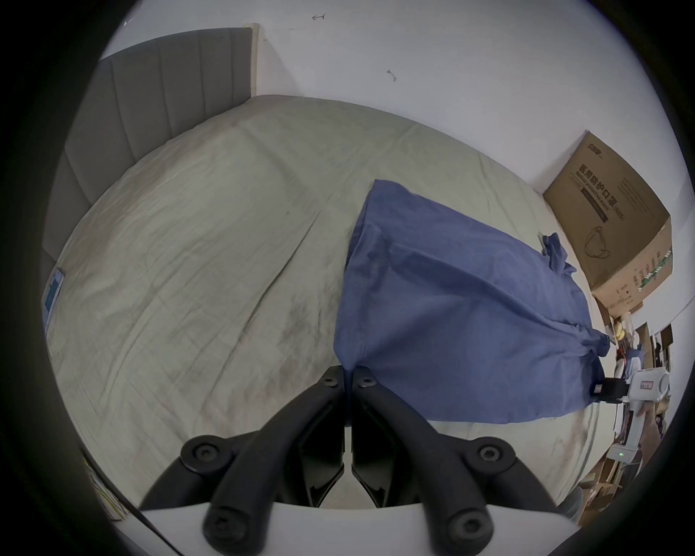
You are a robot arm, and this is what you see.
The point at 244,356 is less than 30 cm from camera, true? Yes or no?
yes
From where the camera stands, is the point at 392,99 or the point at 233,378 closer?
Should be the point at 233,378.
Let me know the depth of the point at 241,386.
13.9 cm or so.
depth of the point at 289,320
17.7 cm from the camera.
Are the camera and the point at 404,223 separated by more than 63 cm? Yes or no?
no
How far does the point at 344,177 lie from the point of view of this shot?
30.4 cm from the camera.
